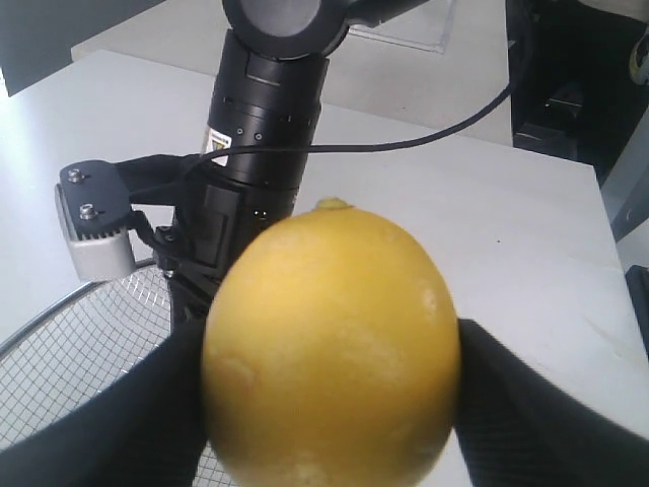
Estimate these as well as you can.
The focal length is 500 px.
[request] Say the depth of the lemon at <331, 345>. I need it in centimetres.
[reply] 9.2 cm.
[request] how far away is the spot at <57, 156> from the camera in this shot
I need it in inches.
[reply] 23.2 in.
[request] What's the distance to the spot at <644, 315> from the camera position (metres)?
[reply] 0.439 m.
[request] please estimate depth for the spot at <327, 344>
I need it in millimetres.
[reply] 92 mm.
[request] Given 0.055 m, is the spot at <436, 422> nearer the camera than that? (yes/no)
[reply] No.
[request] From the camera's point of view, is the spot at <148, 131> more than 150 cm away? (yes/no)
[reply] No.
